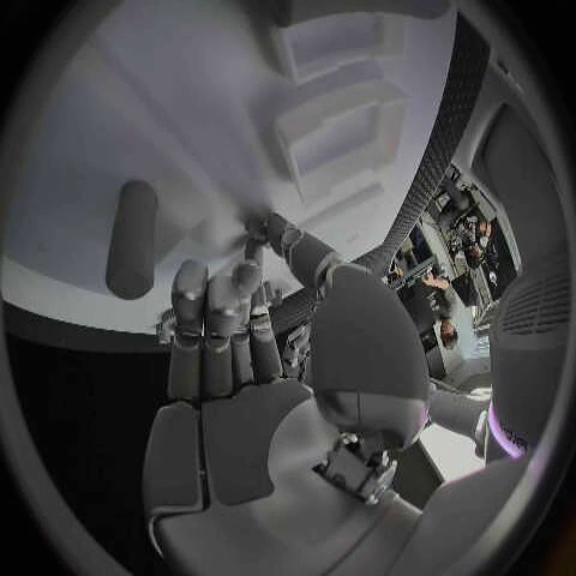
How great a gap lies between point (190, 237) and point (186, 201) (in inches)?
1.16

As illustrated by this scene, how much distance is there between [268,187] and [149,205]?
6.8cm

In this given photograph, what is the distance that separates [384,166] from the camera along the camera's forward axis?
80 mm

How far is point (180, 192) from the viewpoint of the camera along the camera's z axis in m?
0.068

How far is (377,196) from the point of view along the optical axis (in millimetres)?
126

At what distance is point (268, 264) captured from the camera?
16.8 centimetres

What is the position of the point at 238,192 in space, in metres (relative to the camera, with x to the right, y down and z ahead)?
(-0.028, -0.046, 0.089)

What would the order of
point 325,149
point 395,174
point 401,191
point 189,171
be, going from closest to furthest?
point 189,171 → point 325,149 → point 395,174 → point 401,191

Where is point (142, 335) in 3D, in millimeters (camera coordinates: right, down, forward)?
(-232, 63, 200)

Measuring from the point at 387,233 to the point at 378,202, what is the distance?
0.373ft

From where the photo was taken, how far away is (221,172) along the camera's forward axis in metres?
0.074

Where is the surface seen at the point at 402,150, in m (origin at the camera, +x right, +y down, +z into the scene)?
(0.097, -0.090, 0.094)

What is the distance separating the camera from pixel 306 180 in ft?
0.302

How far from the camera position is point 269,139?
69 mm

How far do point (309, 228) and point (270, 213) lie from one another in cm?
4.1

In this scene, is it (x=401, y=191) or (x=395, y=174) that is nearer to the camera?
(x=395, y=174)

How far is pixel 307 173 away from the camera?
0.302ft

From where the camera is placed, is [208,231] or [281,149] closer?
[281,149]

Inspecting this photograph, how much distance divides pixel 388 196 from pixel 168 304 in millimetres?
258

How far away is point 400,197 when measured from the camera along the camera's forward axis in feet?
0.490

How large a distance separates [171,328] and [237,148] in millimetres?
188

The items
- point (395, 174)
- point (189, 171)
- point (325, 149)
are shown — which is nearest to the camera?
point (189, 171)

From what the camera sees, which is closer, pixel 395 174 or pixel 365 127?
pixel 365 127
